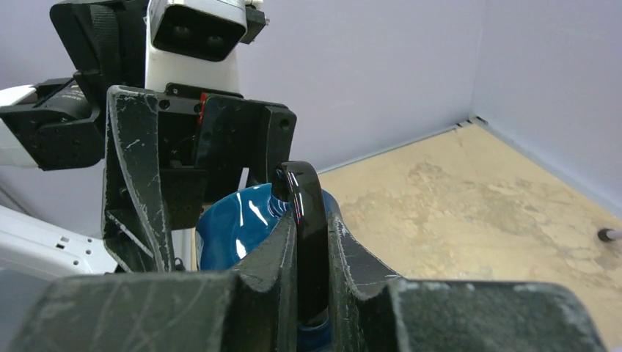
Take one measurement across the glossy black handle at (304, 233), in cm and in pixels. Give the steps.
Real span ≈ 6.6 cm
Endpoints: (290, 161), (323, 320)
Span in pixels = sqrt((323 - 290)^2 + (320 - 161)^2) = 162 px
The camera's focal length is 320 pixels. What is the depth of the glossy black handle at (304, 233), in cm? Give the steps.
Distance from the camera = focal length * real span / span in pixels = 320 * 6.6 / 162 = 13.0 cm
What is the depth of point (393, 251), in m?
0.539
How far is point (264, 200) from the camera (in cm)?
15.7
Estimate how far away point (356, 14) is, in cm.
60.3
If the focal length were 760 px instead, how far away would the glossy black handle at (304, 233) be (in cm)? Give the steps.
Distance from the camera = focal length * real span / span in pixels = 760 * 6.6 / 162 = 31.0 cm
